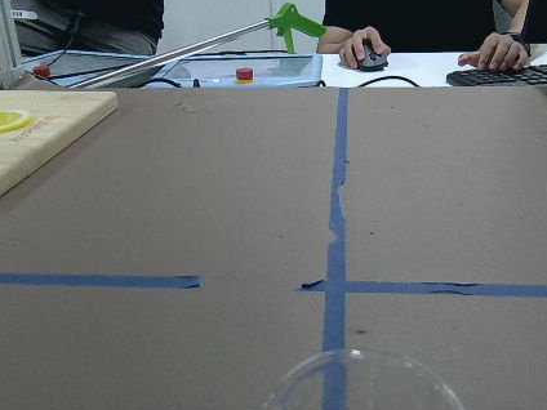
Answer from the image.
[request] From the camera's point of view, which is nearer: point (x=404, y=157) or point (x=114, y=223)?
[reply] Point (x=114, y=223)
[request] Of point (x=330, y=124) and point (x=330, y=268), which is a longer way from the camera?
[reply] Point (x=330, y=124)
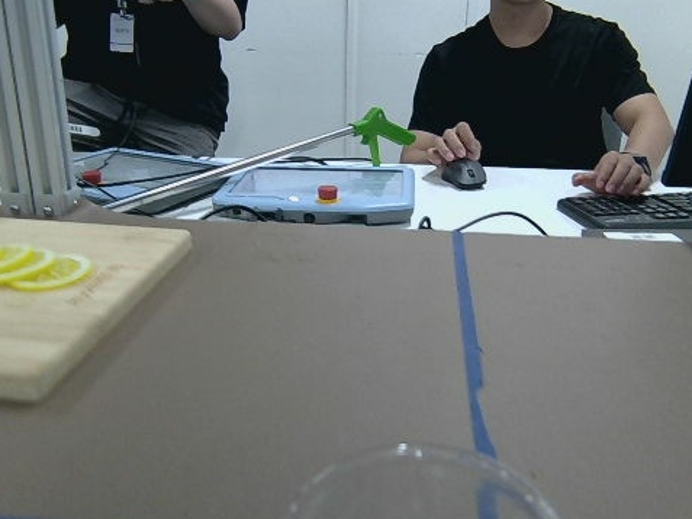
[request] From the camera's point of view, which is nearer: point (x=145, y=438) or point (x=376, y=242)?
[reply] Point (x=145, y=438)
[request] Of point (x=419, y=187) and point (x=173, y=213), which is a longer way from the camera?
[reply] Point (x=419, y=187)
